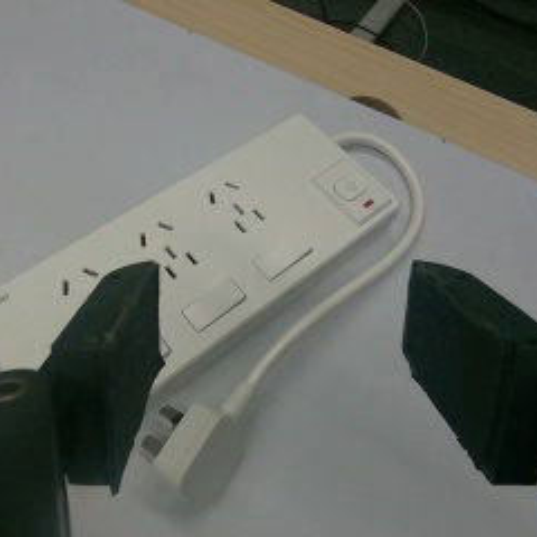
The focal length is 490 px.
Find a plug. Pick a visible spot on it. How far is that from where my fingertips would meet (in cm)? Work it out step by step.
Where the fingertips would meet: pixel (276, 305), depth ≈ 11.2 cm
Plug: pixel (198, 457), depth ≈ 18.8 cm
Forward = object depth - fingertip depth = 18.8 - 11.2 = 7.6 cm
Right of the fingertips ≈ -2.4 cm
Down from the fingertips ≈ 6.5 cm
Total distance = sqrt(forward^2 + right^2 + down^2) = sqrt(7.6^2 + (-2.4)^2 + 6.5^2) = 10.3 cm
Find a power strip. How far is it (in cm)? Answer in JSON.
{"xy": [245, 229], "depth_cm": 25.1}
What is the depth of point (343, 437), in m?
0.229
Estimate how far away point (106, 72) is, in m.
0.335
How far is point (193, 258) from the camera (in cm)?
24.1
